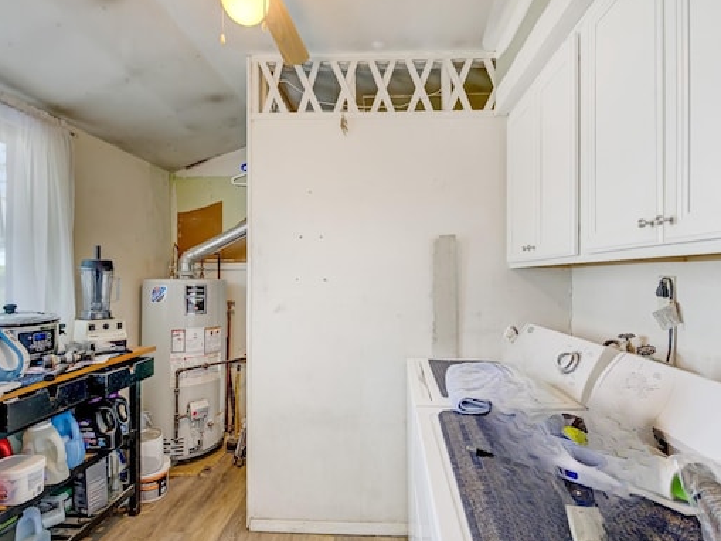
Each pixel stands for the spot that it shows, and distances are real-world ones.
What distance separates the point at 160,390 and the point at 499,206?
8.21 ft

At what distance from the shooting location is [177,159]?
315 cm

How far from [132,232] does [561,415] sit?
293cm

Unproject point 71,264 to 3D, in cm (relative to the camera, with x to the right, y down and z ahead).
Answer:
(-166, -4, 221)

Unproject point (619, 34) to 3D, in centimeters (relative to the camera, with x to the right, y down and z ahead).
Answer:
(68, -62, 102)

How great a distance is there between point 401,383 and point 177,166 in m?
2.62

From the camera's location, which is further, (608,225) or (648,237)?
(608,225)

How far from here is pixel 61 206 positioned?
2.15 meters

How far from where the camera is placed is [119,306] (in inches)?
107

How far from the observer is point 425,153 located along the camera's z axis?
2044mm

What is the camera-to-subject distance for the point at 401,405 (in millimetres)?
2050

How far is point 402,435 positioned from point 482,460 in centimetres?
121

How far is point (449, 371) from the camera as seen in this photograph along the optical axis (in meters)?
1.63

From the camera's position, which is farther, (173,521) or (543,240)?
(173,521)

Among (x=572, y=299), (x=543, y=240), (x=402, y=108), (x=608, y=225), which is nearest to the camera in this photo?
(x=608, y=225)

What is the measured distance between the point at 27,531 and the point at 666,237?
2548mm

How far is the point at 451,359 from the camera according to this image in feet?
6.65

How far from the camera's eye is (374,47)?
6.64 ft

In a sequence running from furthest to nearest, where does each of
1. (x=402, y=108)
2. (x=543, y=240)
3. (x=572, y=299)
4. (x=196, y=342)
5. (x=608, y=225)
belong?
1. (x=196, y=342)
2. (x=402, y=108)
3. (x=572, y=299)
4. (x=543, y=240)
5. (x=608, y=225)

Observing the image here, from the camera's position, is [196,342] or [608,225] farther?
[196,342]

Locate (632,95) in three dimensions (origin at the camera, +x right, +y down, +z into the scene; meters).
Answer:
(0.68, -0.44, 0.97)

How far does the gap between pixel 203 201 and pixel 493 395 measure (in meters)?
2.91

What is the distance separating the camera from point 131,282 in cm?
282
